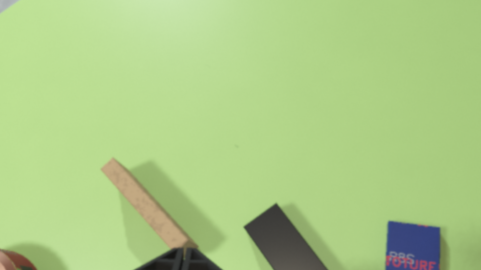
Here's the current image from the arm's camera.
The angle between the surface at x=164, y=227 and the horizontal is 0 degrees.
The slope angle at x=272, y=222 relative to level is 0 degrees.
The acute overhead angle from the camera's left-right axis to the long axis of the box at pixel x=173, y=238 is 46 degrees.
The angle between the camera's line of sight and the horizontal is 65 degrees.
